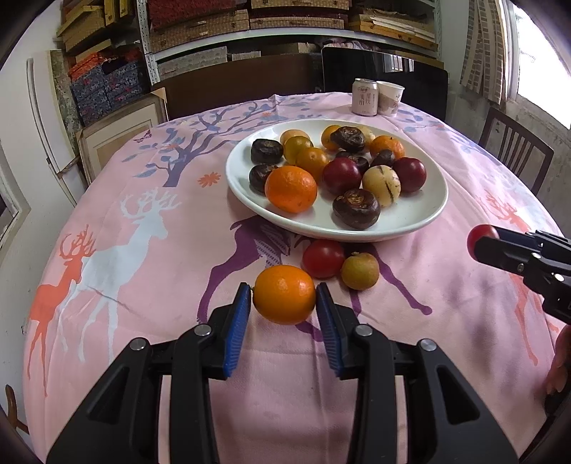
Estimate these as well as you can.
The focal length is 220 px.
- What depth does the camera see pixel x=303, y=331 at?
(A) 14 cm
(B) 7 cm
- (A) 14 cm
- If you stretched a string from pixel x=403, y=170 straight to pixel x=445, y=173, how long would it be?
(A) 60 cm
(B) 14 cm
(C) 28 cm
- (B) 14 cm
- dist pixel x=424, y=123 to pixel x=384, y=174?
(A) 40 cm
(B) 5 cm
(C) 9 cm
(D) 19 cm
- (A) 40 cm
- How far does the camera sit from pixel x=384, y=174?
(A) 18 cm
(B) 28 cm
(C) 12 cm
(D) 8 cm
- (A) 18 cm
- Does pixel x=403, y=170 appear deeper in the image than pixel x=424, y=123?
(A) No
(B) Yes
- (A) No
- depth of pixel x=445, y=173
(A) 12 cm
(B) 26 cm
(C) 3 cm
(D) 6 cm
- (B) 26 cm
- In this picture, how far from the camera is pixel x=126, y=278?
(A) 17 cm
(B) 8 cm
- (A) 17 cm
